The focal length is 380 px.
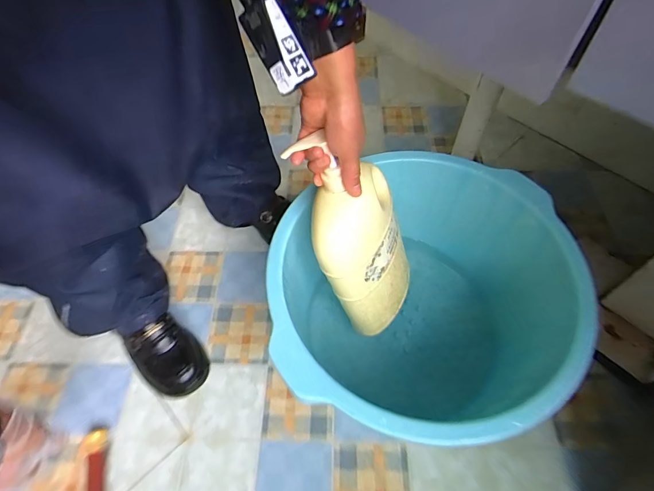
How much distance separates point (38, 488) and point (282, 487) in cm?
33.7

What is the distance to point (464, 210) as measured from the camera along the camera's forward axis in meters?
0.572

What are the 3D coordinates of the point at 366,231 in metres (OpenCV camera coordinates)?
(0.046, -0.016, 0.444)

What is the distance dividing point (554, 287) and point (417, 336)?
0.218m

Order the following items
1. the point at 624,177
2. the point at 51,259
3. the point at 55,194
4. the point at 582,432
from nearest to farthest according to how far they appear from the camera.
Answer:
the point at 55,194 < the point at 51,259 < the point at 582,432 < the point at 624,177

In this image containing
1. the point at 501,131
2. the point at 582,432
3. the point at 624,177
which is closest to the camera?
the point at 582,432

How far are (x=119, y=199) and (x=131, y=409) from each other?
0.338 meters

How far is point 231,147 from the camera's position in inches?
22.37

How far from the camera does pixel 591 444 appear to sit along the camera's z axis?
0.519m

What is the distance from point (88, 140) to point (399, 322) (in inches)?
18.98

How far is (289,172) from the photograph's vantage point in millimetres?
821

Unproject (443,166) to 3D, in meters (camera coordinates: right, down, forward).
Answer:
(0.163, -0.111, 0.529)

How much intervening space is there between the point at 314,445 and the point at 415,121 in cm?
72.5

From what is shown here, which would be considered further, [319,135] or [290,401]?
[290,401]

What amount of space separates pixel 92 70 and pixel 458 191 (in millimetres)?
464

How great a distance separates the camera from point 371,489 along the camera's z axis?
0.511 metres

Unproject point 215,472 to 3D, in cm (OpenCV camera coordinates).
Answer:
(-15.4, 31.6, 52.8)

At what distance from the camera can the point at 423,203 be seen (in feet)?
1.935

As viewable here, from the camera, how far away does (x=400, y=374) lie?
21.76 inches

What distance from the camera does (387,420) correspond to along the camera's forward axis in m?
0.356

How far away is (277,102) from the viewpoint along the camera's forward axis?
0.971 metres

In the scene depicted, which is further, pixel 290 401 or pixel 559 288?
pixel 290 401

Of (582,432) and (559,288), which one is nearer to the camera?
(559,288)
